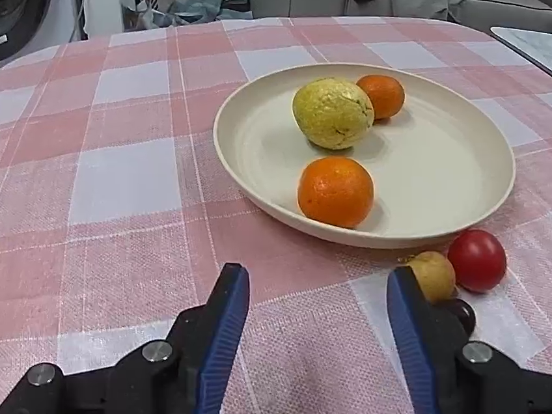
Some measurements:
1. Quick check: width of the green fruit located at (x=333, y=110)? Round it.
2 inches
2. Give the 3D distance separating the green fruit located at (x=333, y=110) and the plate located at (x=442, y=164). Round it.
3 inches
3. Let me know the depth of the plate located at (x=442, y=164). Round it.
11 inches
